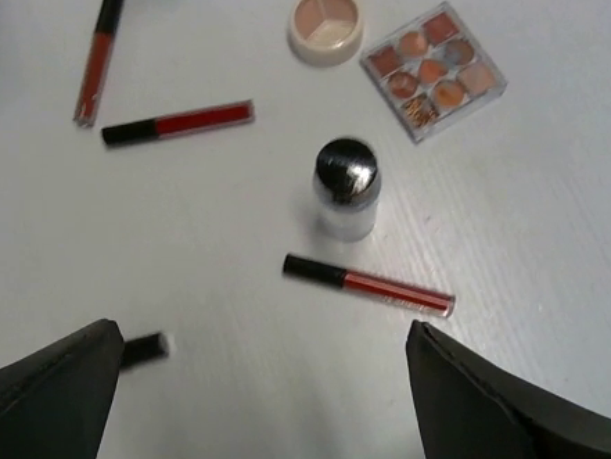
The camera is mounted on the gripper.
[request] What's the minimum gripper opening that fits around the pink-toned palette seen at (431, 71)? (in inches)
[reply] 2.7in.
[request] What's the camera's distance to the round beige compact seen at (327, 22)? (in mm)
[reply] 351mm.
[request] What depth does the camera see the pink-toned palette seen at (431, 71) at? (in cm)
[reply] 34.7cm.
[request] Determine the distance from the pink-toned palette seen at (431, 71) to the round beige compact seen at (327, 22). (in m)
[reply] 0.074m.
